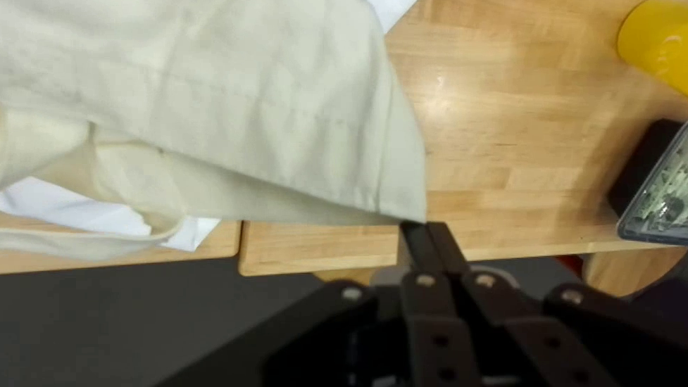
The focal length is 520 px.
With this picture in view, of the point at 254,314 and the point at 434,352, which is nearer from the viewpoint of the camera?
the point at 434,352

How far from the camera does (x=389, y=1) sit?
40.2 cm

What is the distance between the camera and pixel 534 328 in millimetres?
103

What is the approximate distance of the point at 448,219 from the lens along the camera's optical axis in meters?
0.56

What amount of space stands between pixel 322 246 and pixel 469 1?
10.28 inches

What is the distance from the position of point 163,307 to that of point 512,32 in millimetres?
1509

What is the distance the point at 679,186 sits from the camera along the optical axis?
60.1 centimetres

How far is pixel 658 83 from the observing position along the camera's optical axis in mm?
563

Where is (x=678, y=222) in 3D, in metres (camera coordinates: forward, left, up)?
(0.640, -0.410, -0.036)

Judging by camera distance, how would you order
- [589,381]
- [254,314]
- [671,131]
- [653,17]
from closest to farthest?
[589,381]
[653,17]
[671,131]
[254,314]

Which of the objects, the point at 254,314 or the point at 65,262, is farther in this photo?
the point at 254,314

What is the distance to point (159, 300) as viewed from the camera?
1652mm

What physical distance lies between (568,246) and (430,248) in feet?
1.91

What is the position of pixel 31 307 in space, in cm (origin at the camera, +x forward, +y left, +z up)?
(150.0, 92.0, -33.5)

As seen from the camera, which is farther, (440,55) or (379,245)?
(379,245)

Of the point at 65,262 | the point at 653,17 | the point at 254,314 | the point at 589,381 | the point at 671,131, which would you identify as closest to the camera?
the point at 589,381

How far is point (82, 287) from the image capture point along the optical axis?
1.53 m

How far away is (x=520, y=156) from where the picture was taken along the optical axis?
54.9 cm

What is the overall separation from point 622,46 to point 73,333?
167.2 centimetres

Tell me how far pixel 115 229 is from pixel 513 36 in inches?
14.74

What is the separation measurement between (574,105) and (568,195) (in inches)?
4.79

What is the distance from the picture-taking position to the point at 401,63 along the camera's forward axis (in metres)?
0.44

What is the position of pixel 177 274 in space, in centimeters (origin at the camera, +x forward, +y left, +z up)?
(162.0, 52.8, -25.8)
